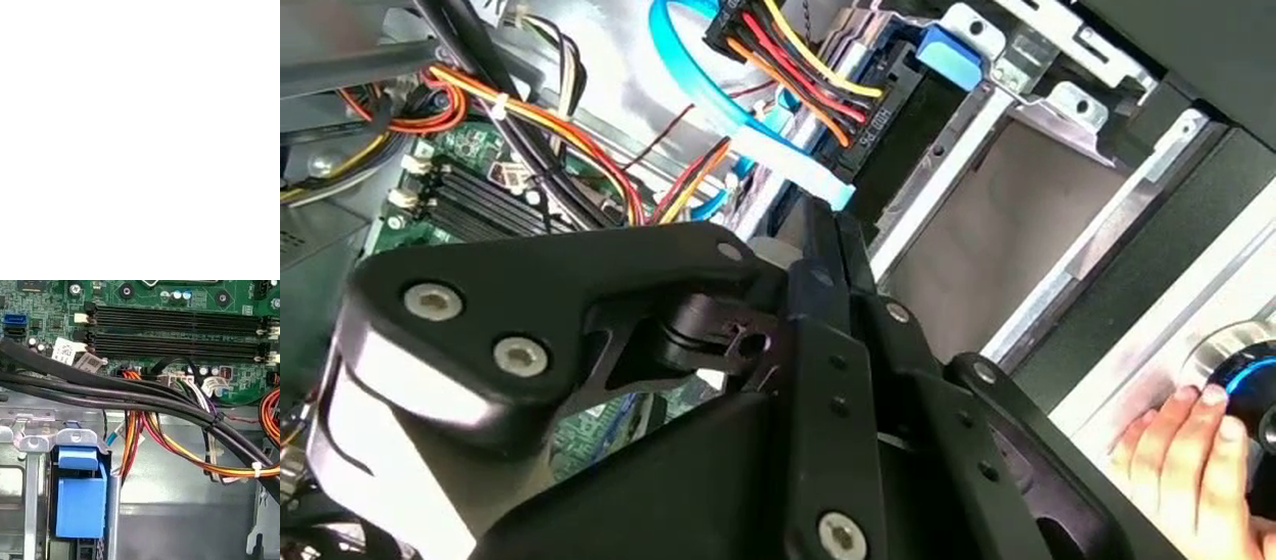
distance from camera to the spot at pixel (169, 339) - 12 inches
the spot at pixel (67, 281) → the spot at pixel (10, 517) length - 8 inches
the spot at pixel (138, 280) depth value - 12 inches
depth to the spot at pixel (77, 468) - 7 inches
